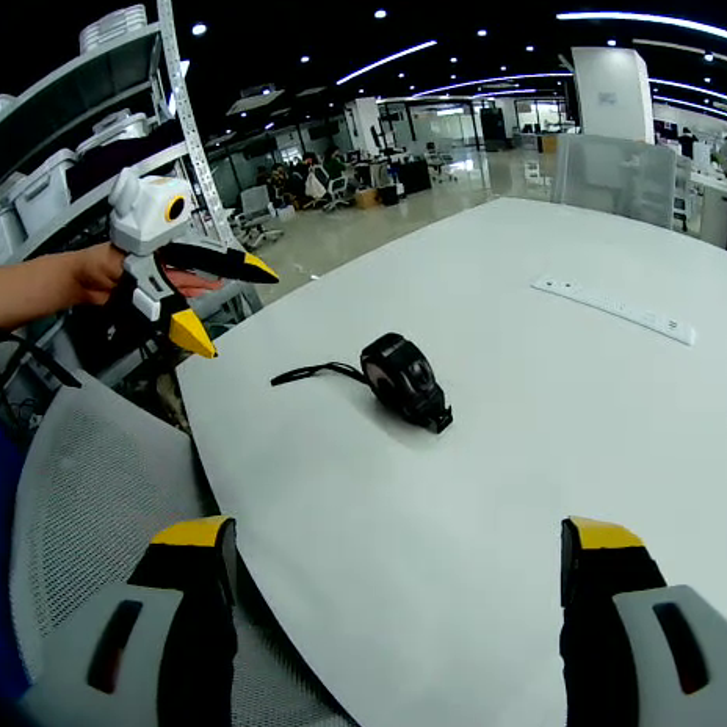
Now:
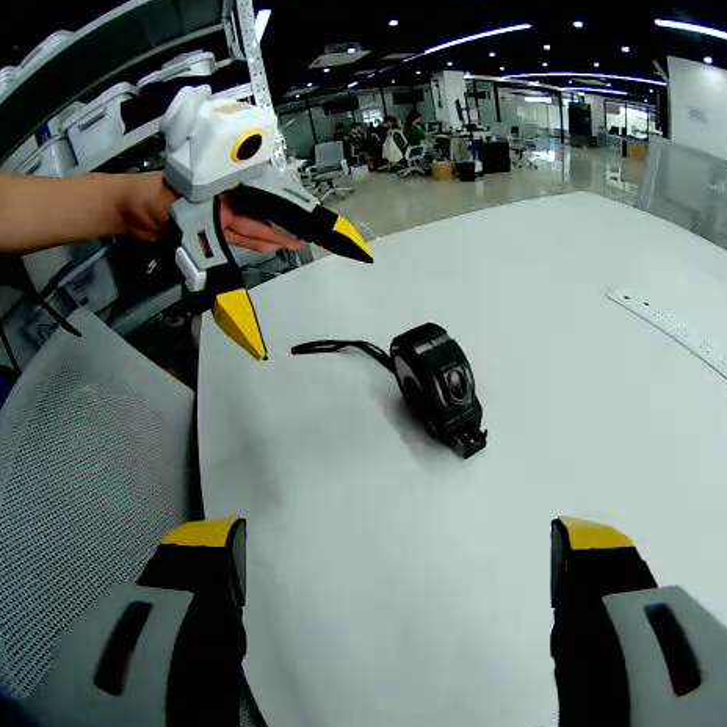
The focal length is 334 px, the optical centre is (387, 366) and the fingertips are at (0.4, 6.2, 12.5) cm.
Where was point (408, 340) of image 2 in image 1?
[374, 349]
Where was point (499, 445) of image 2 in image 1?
[465, 424]
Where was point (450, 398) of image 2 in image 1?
[417, 385]
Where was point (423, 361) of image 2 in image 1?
[390, 361]
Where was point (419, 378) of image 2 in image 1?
[389, 376]
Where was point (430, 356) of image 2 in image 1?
[394, 357]
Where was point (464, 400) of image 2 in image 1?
[428, 385]
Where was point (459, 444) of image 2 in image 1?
[432, 422]
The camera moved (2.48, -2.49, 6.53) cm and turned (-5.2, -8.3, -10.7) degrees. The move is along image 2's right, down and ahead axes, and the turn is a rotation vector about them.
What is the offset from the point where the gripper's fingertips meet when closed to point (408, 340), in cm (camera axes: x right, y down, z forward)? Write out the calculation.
Match in image 1: (374, 349)
Lens distortion: small
With the camera's turn undone = (374, 349) rotated by (5.2, 8.3, 10.7) degrees = (429, 321)
Disparity in x = 429 - 408 = 21 px
Pixels from centre = 429 - 387 = 42 px
Depth = (focal length · move right - pixels from centre · move ahead) / disparity = (334 · 2.48 - 42 · 6.53) / 21 = (828.32 - 274.26) / 21 = 554.06 / 21 = 26.4 cm
Right of the camera = (x - centre x) · depth / focal length = (408 - 387) · 26.4 / 334 = 1.7 cm
Down from the camera = (y - centre y) · depth / focal length = (340 - 366) · 26.4 / 334 = -2.1 cm
Offset = (right, down, depth) - fingertips = (1.7, -2.1, 26.4) - (0.4, 6.2, 12.5) = (1.3, -8.3, 13.9) cm
Between the fingers? no
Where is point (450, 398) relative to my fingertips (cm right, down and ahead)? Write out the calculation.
Match in image 1: (417, 385)
Lens distortion: small
With the camera's turn undone = (417, 385) rotated by (5.2, 8.3, 10.7) degrees = (465, 365)
Disparity in y = 365 - 398 = -33 px
Pixels from centre = 365 - 366 = -1 px
Depth = (focal length · move down - pixels from centre · move ahead) / disparity = (334 · (-2.49) - (-1) · 6.53) / (-33) = (-831.66 - (-6.53)) / (-33) = -825.13 / (-33) = 25.0 cm
Right of the camera = (x - centre x) · depth / focal length = (450 - 387) · 25.0 / 334 = 4.7 cm
Down from the camera = (y - centre y) · depth / focal length = (398 - 366) · 25.0 / 334 = 2.4 cm
Offset = (right, down, depth) - fingertips = (4.7, 2.4, 25.0) - (0.4, 6.2, 12.5) = (4.3, -3.8, 12.5) cm
Between the fingers? no
